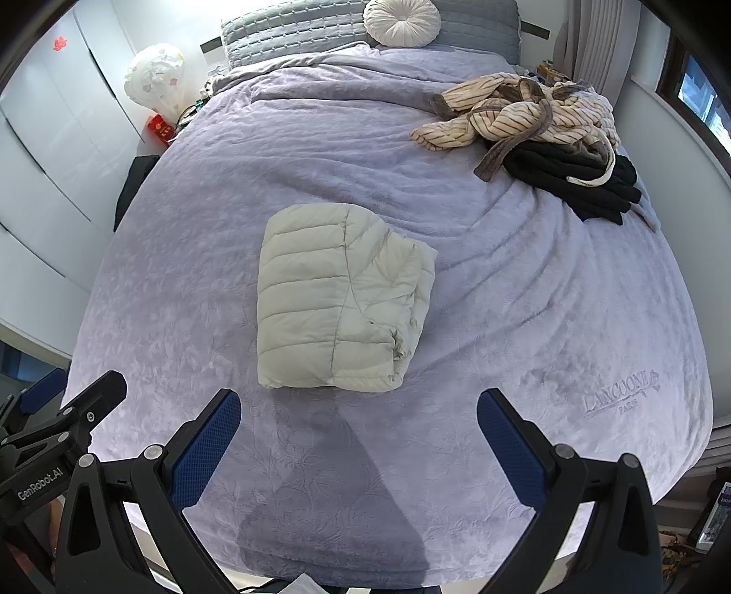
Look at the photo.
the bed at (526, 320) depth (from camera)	44 centimeters
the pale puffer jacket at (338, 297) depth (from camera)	43 centimeters
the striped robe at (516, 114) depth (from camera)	48 centimeters
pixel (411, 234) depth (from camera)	54 centimeters
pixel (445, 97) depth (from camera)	69 centimeters
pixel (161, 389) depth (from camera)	45 centimeters
